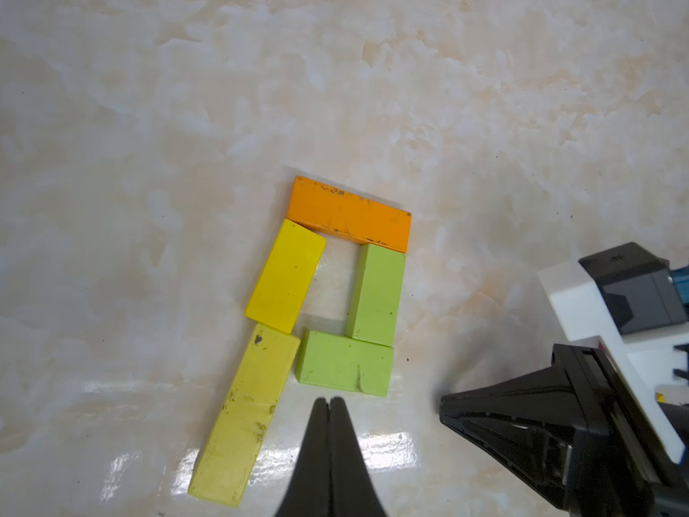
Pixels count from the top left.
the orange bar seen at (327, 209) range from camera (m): 0.190
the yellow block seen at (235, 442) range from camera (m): 0.161
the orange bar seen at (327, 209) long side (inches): 3.3
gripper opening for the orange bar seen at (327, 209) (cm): 2.9
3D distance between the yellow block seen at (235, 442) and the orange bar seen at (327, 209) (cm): 13.7
